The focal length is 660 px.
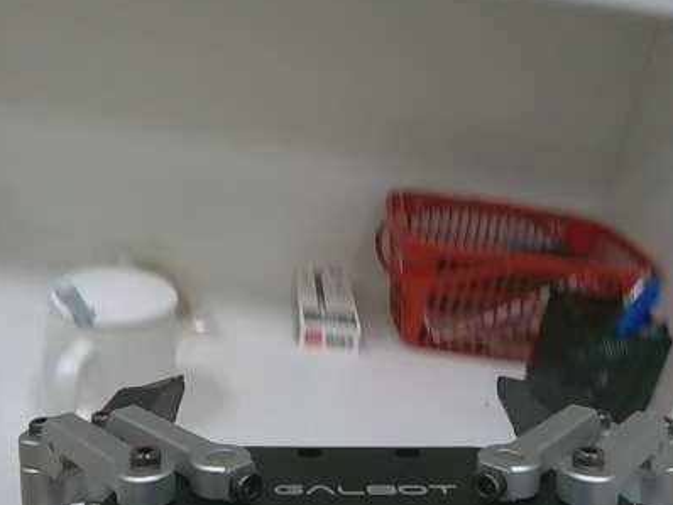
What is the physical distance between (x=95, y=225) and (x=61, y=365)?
0.402 meters

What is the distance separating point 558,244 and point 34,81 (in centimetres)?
60.8

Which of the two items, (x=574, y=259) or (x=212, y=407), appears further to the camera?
(x=574, y=259)

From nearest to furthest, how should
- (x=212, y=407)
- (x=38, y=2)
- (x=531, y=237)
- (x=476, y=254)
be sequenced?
(x=212, y=407), (x=476, y=254), (x=38, y=2), (x=531, y=237)

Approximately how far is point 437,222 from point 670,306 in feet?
0.824

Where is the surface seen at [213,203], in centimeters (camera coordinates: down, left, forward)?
(-5.6, 14.1, 75.4)

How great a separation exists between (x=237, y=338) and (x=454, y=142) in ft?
1.057

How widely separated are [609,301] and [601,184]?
0.245 m

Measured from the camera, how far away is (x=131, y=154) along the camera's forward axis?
732mm

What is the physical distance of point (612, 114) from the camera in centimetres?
72.2

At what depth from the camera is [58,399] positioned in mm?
390

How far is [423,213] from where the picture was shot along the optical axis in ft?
2.440

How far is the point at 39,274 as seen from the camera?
2.167 feet

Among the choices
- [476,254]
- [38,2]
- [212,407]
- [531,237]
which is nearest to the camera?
[212,407]

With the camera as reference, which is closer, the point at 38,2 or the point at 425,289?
the point at 425,289

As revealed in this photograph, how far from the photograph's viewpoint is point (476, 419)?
0.545 metres

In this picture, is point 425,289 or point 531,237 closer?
point 425,289

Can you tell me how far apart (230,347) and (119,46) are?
34.9cm

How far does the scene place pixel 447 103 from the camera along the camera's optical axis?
716mm

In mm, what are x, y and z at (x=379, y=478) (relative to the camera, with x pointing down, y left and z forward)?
(45, -8, 132)

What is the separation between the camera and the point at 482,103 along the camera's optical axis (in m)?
0.715

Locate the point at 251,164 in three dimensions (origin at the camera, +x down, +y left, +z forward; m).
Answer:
(-0.099, 0.096, 0.737)

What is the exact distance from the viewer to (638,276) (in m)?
0.596
